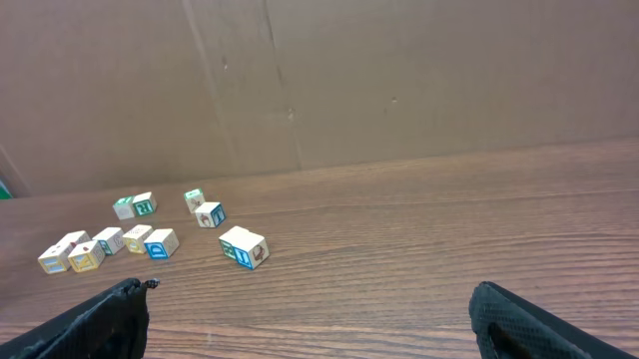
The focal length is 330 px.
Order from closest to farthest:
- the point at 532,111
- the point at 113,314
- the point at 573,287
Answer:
the point at 113,314 < the point at 573,287 < the point at 532,111

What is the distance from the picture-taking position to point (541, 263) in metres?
0.325

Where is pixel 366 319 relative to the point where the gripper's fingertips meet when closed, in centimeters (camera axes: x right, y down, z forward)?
(4.8, 9.9, 21.1)

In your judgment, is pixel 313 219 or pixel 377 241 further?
pixel 313 219

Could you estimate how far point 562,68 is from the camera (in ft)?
1.655

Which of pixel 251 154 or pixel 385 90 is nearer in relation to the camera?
pixel 385 90

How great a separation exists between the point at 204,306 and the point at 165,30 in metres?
0.487

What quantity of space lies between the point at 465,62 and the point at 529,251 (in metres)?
0.323

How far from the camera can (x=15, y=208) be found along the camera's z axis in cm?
75.6

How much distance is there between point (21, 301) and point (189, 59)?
1.468 ft

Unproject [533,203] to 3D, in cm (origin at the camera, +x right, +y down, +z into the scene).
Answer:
(28.1, 3.3, 41.6)

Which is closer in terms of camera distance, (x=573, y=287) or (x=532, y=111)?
(x=573, y=287)

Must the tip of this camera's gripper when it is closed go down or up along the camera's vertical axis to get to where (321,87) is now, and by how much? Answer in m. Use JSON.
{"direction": "up", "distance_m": 0.198}

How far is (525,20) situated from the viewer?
484 mm

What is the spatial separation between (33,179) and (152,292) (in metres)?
0.698

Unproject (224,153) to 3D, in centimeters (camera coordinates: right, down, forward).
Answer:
(-19.4, -5.3, 67.8)

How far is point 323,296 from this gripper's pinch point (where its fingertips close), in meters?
0.263

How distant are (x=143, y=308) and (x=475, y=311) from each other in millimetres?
96

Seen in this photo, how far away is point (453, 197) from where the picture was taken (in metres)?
0.463

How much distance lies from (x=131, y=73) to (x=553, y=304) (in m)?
0.743

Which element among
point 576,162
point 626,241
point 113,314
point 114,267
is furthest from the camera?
point 576,162

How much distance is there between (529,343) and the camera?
0.070m

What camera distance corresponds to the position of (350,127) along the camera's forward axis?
1.982 feet

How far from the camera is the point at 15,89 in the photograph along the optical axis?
710mm

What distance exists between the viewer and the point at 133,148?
720mm

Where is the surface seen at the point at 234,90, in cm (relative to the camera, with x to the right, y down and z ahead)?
(-15.5, -16.6, 60.8)

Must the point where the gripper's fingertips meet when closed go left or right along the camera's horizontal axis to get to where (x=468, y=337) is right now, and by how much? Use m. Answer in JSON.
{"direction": "right", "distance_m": 0.128}
